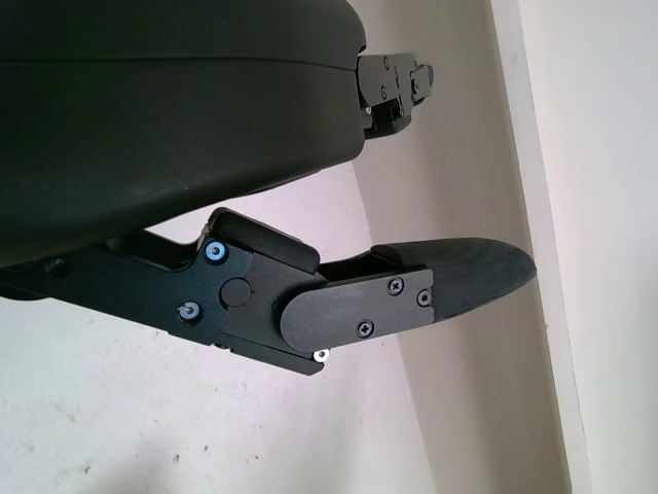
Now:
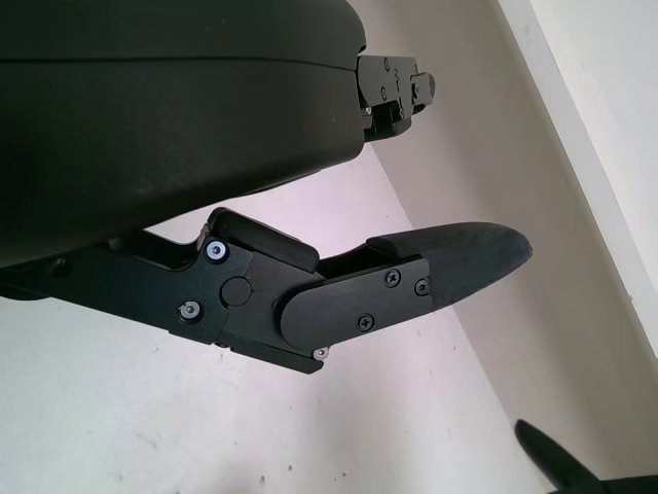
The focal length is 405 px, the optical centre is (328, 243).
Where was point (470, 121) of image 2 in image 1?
[444, 135]
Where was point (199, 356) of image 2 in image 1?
[134, 333]
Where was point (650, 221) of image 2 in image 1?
[578, 264]
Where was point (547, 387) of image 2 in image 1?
[459, 392]
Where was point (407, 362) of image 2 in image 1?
[337, 355]
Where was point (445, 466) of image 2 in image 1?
[352, 455]
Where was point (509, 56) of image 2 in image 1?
[493, 82]
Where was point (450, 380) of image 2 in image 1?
[374, 375]
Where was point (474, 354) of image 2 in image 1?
[401, 352]
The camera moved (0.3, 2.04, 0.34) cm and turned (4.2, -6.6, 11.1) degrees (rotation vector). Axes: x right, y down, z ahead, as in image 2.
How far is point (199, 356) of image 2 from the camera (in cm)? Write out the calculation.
Same point in image 1: (134, 333)
Lens distortion: small
With the camera's turn undone = (134, 333) rotated by (-4.2, 6.6, -11.1) degrees = (208, 391)
Shift in y = 391 − 356 = 35 px
Pixels from centre = 391 − 243 = 148 px
Depth = (focal length × move down − pixels from centre × move ahead) ÷ shift = (405 × 2.04 − 148 × 0.34) ÷ 35 = (826.2 − 50.32) ÷ 35 = 775.88 ÷ 35 = 22.2 cm
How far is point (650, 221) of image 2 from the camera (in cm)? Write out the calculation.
Same point in image 1: (578, 264)
Lens distortion: small
With the camera's turn undone = (578, 264) rotated by (-4.2, 6.6, -11.1) degrees = (650, 239)
Shift in y = 239 − 221 = 18 px
Pixels from centre = 239 − 243 = -4 px
Depth = (focal length × move down − pixels from centre × move ahead) ÷ shift = (405 × 2.04 − (-4) × 0.34) ÷ 18 = (826.2 − (-1.36)) ÷ 18 = 827.56 ÷ 18 = 46.0 cm
